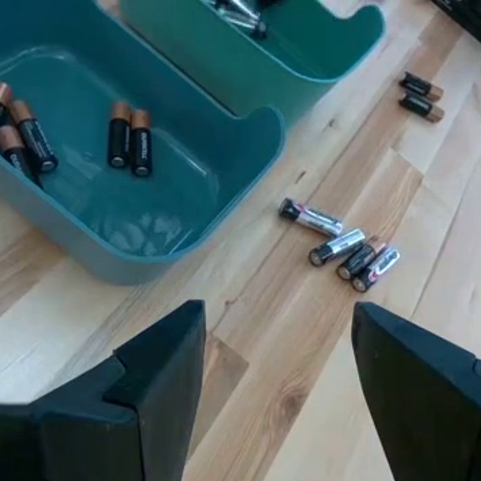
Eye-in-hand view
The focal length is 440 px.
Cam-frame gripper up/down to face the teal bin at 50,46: up
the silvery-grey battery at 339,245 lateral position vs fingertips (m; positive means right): 0.062
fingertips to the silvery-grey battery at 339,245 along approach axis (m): 0.215
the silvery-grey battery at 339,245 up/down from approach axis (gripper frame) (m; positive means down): 0.056
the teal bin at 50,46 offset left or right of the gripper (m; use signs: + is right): -0.149
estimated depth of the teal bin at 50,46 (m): 0.313
